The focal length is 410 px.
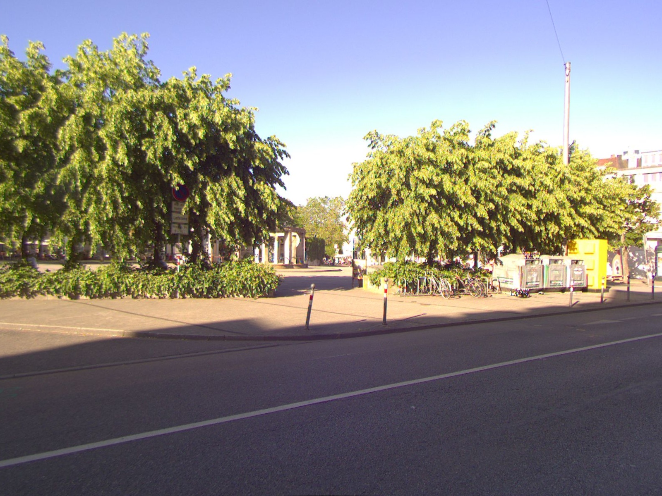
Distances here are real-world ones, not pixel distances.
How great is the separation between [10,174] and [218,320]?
7607 millimetres

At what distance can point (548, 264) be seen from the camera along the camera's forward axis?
17.8m

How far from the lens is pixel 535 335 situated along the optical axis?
8.22 m

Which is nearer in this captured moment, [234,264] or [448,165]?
[234,264]

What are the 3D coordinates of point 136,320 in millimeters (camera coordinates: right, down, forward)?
(-4238, 1522, 8861)

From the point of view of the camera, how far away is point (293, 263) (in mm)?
35282

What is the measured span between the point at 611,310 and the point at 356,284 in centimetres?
940

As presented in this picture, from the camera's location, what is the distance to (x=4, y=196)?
13155 mm

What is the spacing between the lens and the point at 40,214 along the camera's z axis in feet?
40.0

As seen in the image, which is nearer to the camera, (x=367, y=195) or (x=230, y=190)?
(x=230, y=190)

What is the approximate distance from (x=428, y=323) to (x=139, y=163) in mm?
9592

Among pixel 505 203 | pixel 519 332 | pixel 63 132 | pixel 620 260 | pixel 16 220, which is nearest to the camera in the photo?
pixel 519 332

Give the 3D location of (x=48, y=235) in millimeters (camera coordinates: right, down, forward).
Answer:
(-8161, -341, 11752)

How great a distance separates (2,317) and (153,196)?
503cm

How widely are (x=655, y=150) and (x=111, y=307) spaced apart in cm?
8452

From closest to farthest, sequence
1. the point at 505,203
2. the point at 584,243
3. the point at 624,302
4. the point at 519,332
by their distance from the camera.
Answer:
the point at 519,332 < the point at 624,302 < the point at 505,203 < the point at 584,243

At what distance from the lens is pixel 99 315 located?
938 centimetres

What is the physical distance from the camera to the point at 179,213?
532 inches

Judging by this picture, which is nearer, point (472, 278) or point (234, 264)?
point (234, 264)

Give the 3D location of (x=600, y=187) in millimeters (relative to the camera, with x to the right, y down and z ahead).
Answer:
(13715, -2981, 20815)

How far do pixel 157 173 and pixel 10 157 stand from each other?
394 cm

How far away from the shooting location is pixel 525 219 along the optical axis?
57.4 feet

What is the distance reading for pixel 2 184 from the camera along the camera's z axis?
11052 mm
